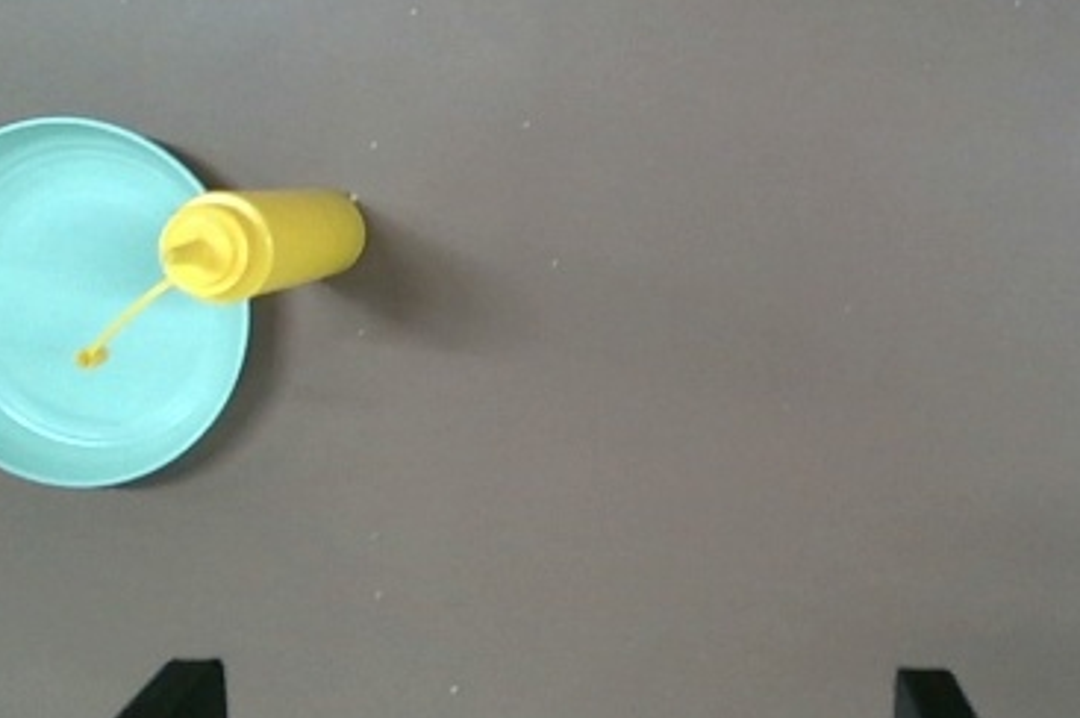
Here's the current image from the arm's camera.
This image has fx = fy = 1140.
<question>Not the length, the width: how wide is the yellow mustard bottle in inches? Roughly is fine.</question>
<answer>2 inches</answer>
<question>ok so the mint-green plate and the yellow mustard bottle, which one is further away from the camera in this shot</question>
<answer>the mint-green plate</answer>
